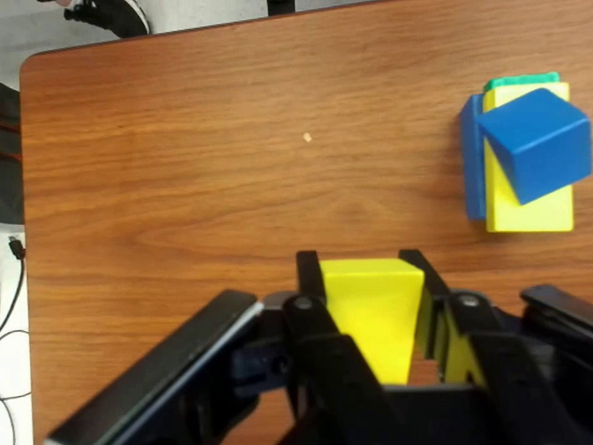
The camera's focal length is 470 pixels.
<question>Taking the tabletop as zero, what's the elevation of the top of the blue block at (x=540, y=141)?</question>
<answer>Approximately 89mm.</answer>
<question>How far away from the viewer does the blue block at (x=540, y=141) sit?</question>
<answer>Approximately 176mm.</answer>
